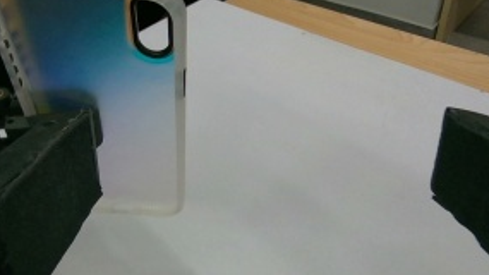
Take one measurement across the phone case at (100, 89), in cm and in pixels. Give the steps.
True size ≈ 7.8 cm
Edges: (14, 89), (184, 89)
Apparent size = 184 - 14 = 170 px
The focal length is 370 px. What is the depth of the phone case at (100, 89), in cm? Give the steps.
Depth = focal length * true size / apparent size = 370 * 7.8 / 170 = 17.0 cm
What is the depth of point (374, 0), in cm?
155.9
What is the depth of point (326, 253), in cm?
25.7
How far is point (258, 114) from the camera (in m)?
0.38
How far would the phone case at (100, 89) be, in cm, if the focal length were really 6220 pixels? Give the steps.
Depth = focal length * true size / apparent size = 6220 * 7.8 / 170 = 285.4 cm
